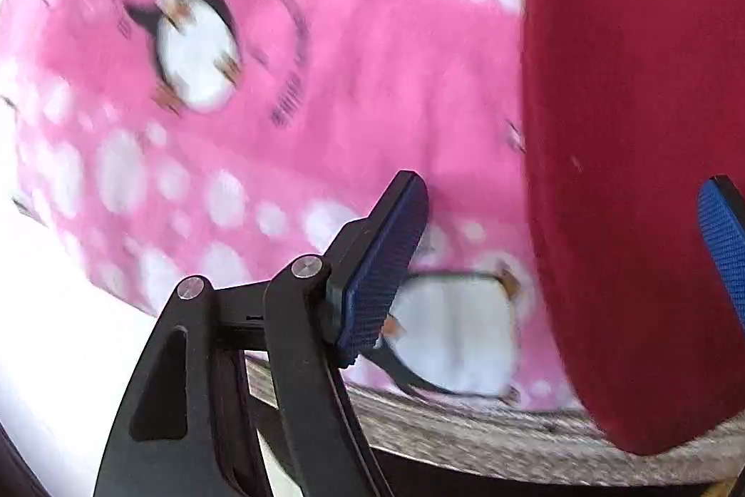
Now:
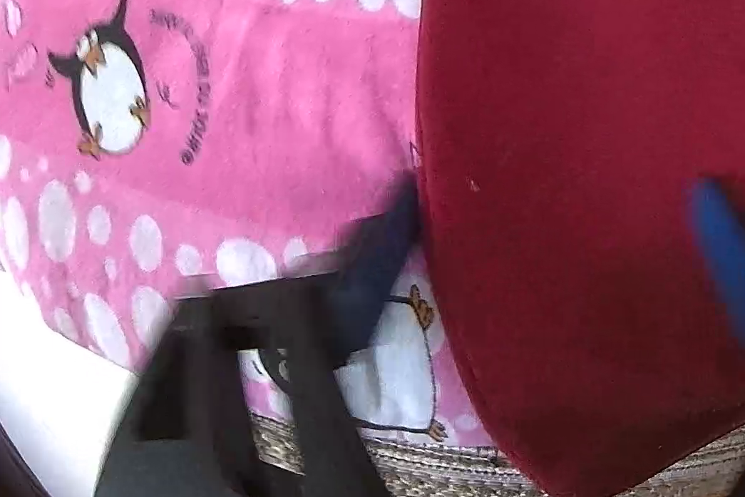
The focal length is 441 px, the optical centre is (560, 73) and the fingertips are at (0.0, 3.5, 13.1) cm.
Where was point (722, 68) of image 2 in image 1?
out of view
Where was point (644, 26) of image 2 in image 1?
[709, 41]
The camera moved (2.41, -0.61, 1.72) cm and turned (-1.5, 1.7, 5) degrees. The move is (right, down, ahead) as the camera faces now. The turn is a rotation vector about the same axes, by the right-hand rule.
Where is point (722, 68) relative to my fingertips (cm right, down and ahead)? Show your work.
Same point in image 1: out of view, so can't triangulate
Estimated depth ≈ 14.9 cm
Right of the camera ≈ 5.8 cm
Down from the camera ≈ -0.2 cm
From the fingertips = (right, down, depth) - fingertips = (5.8, -0.2, 14.9) - (0.0, 3.5, 13.1) = (5.8, -3.7, 1.8) cm
If I closed now, would that point be between the fingertips? no
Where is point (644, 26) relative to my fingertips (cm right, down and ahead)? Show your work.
Same point in image 1: (709, 41)
Lens distortion: too large to triangulate
Estimated depth ≈ 14.9 cm
Right of the camera = (x - centre x) * depth / focal length = (644 - 560) * 14.9 / 441 = 2.8 cm
Down from the camera = (y - centre y) * depth / focal length = (26 - 73) * 14.9 / 441 = -1.6 cm
From the fingertips = (right, down, depth) - fingertips = (2.8, -1.6, 14.9) - (0.0, 3.5, 13.1) = (2.8, -5.1, 1.8) cm
If I closed now, would that point be between the fingertips? no
